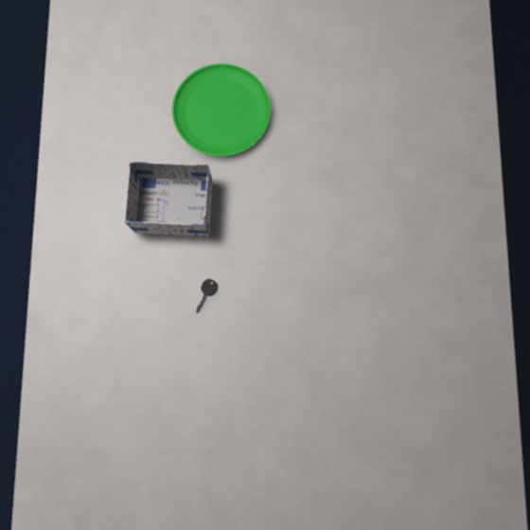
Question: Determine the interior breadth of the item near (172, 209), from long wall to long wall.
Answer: Around 89 mm.

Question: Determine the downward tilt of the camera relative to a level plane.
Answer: Around 80 deg.

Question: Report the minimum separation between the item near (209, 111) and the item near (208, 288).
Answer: Around 196 mm.

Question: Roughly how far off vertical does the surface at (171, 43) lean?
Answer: Around 90 deg.

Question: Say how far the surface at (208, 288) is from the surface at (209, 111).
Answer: Around 290 mm.

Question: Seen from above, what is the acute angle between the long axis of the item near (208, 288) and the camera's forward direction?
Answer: Around 24 deg.

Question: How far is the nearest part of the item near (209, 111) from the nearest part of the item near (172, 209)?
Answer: Around 36 mm.

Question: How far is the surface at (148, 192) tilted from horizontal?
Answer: Around 0 deg.

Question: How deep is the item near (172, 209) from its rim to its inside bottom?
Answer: Around 70 mm.

